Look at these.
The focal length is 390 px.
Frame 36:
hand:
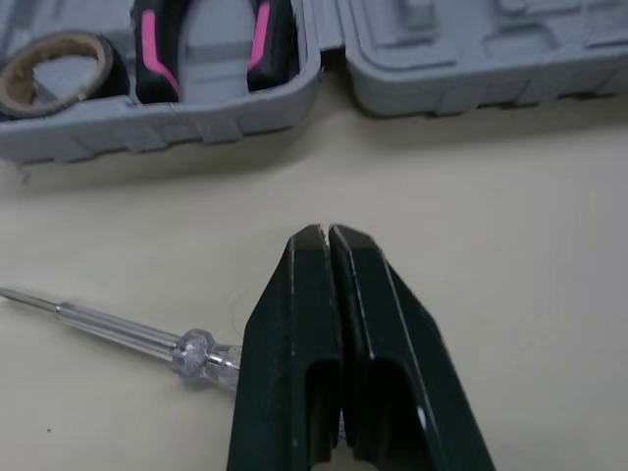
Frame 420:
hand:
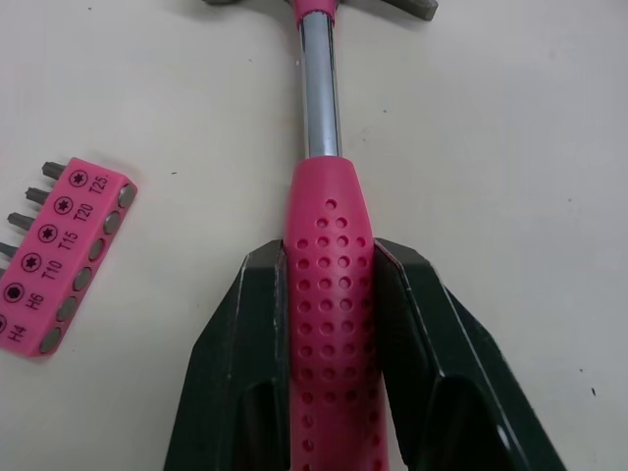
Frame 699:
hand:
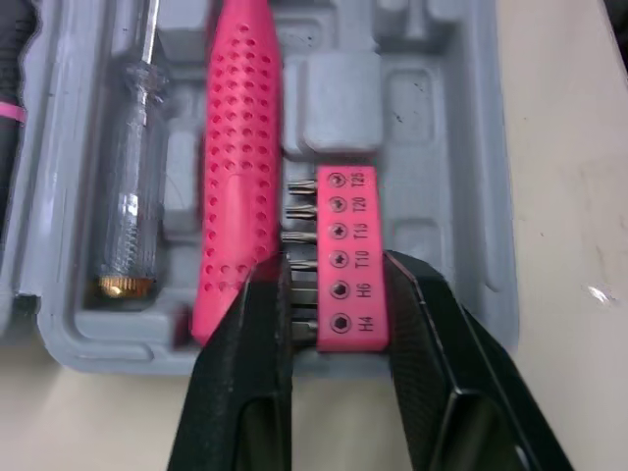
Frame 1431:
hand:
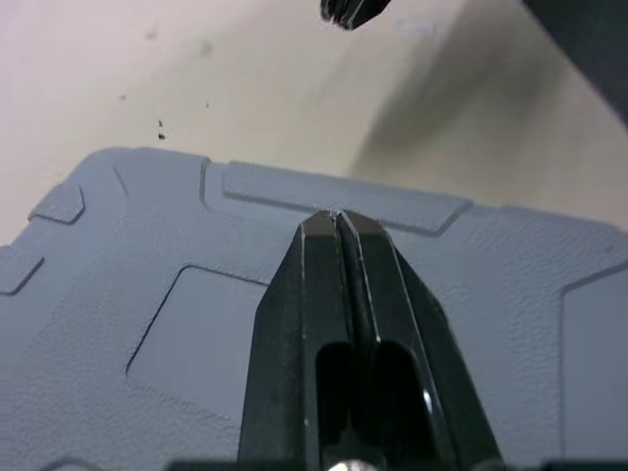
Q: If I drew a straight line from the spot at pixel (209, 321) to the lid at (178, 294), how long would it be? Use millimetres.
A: Approximately 13 millimeters.
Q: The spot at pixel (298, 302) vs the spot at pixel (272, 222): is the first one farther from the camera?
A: no
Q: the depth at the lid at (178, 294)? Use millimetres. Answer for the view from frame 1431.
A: 102 millimeters or so.
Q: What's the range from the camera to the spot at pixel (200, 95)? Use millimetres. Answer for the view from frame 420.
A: That's 118 millimeters.
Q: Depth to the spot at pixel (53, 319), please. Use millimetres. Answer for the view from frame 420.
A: 95 millimeters from the camera.
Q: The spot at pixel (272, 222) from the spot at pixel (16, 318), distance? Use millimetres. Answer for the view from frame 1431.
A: They're about 75 millimeters apart.
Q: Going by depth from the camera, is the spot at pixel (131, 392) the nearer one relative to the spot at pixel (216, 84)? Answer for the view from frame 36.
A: yes
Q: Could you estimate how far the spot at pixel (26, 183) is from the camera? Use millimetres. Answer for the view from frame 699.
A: 97 millimeters, roughly.
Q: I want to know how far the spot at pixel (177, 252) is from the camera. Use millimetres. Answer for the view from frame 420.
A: Around 104 millimeters.
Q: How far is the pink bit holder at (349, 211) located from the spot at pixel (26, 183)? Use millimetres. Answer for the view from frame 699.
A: Around 83 millimeters, point to point.
